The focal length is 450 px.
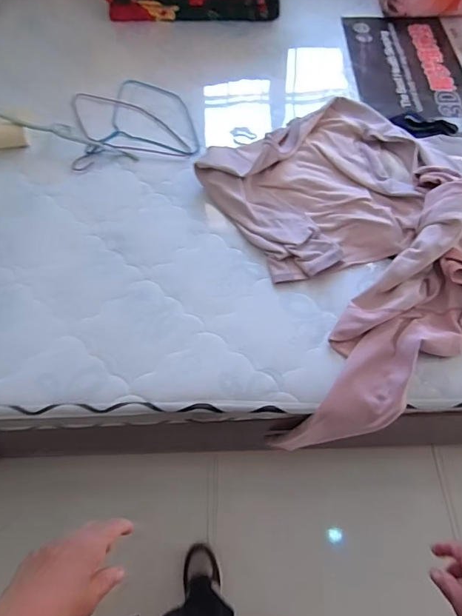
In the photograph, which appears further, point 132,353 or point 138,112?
point 138,112

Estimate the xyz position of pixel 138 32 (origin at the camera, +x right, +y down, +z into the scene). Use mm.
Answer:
(-286, -865, 1369)

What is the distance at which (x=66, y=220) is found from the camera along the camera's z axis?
1011mm

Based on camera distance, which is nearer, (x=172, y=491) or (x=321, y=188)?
(x=321, y=188)

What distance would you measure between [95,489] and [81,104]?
40.07 inches

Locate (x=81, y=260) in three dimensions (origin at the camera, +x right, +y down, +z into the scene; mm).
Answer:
(-312, -102, 958)

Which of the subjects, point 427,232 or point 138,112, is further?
point 138,112

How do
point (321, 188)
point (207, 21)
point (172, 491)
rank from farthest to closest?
point (207, 21)
point (172, 491)
point (321, 188)

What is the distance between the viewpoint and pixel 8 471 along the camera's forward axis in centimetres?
119.1

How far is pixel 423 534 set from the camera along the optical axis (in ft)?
3.653

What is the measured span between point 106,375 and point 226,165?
519 mm

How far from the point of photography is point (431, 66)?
3.976ft

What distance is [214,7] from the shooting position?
1322 mm

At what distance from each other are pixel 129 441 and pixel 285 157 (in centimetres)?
83.3

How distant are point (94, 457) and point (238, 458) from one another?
0.384m

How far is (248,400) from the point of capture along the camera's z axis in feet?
2.626

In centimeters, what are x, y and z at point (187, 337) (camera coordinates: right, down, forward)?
(-8.0, 5.3, 86.5)

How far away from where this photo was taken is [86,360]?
0.849 m

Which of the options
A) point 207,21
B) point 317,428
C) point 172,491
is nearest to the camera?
point 317,428

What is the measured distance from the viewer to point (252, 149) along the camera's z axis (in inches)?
40.87

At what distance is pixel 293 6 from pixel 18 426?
140.2 centimetres

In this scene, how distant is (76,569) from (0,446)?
93.9cm

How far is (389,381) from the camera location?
0.791 metres
